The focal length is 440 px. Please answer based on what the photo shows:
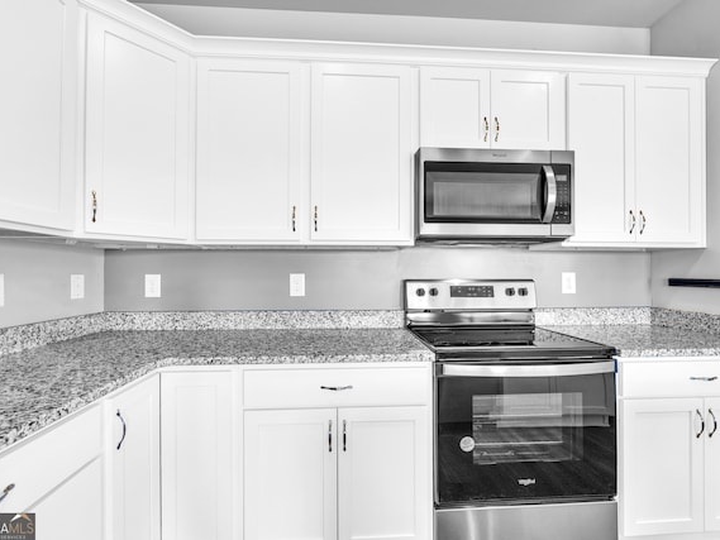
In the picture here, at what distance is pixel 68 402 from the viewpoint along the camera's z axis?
1.08 m

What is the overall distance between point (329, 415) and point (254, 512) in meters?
0.46

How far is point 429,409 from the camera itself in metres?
1.73

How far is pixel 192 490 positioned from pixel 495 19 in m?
2.82

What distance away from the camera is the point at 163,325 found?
2.29 m

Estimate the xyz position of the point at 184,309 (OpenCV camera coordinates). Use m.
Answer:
(-0.94, 0.21, 2.32)

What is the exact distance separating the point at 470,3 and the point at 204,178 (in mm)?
1688

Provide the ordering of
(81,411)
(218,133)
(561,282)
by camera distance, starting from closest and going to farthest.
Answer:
(81,411), (218,133), (561,282)

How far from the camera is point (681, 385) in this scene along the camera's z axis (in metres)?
1.80

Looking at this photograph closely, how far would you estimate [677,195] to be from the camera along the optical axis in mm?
2212

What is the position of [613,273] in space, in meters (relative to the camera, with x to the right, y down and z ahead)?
(1.47, 0.02, 2.54)

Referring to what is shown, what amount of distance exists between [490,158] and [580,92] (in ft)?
2.00

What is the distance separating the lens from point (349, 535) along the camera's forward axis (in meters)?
1.70

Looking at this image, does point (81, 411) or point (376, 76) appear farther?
point (376, 76)

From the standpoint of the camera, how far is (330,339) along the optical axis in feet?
6.62

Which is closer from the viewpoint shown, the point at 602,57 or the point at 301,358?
the point at 301,358

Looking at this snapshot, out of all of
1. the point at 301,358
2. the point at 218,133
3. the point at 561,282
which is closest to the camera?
the point at 301,358

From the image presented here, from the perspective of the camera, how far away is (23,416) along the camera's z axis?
96cm

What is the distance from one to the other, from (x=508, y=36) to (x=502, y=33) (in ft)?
0.11

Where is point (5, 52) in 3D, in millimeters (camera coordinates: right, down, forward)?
(-1013, -622, 1244)

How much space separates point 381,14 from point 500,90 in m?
0.86

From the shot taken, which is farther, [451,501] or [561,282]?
[561,282]

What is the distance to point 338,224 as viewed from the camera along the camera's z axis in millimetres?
2064
